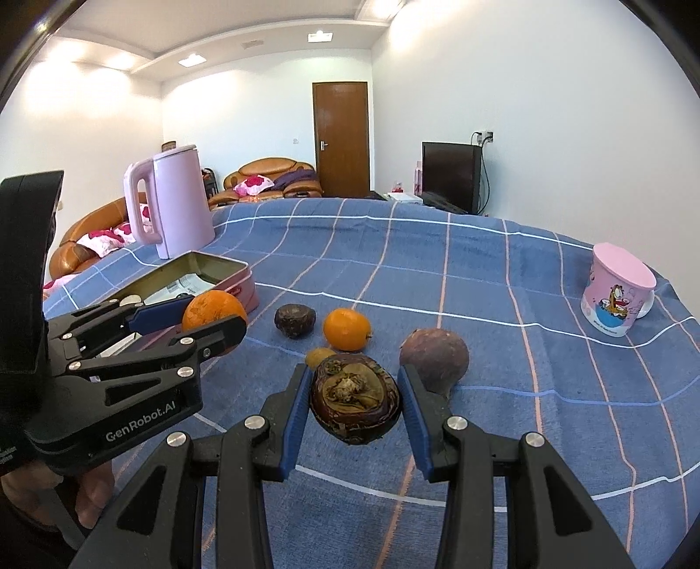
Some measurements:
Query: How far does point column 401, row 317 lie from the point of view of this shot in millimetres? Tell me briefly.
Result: Close to 262 millimeters.
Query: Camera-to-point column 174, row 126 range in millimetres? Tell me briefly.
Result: I'd estimate 2971 millimeters.
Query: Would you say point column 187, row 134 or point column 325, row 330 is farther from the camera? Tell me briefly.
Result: The more distant is point column 187, row 134.
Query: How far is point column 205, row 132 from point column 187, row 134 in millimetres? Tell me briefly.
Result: Roughly 338 millimeters in a straight line.
